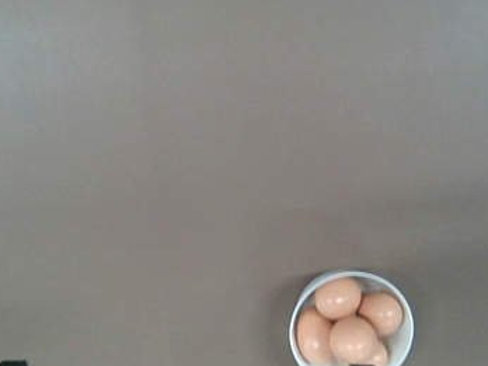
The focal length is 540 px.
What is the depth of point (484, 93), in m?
0.52
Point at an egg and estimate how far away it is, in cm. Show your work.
Pixel: (340, 296)
Endpoints: (315, 306), (360, 291)
Size in pixels = sqrt((360 - 315)^2 + (306 - 291)^2) = 47 px
True size: about 4.5 cm
Distance = focal length * true size / size in pixels = 540 * 4.5 / 47 = 51.7 cm
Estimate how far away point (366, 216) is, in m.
0.54
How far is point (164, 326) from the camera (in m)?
0.56
